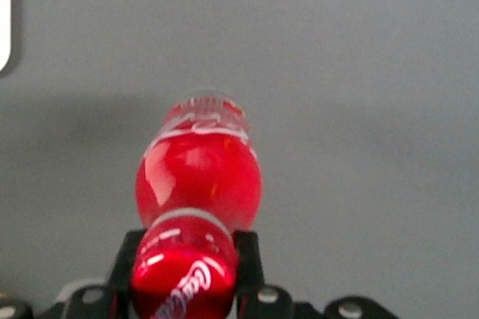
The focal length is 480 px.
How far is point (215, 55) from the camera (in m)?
0.51
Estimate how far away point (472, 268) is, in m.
0.58
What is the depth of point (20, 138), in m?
0.52
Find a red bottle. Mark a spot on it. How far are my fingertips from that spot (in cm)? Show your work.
Where the fingertips would meet: at (185, 258), depth ~ 15.5 cm
Red bottle: at (200, 180), depth ~ 16.3 cm
Ahead = object depth - fingertip depth = 16.3 - 15.5 = 0.8 cm
Right of the fingertips ~ 0.5 cm
Down from the fingertips ~ -2.4 cm
Distance = sqrt(ahead**2 + right**2 + down**2) = sqrt(0.8**2 + 0.5**2 + (-2.4)**2) = 2.6 cm
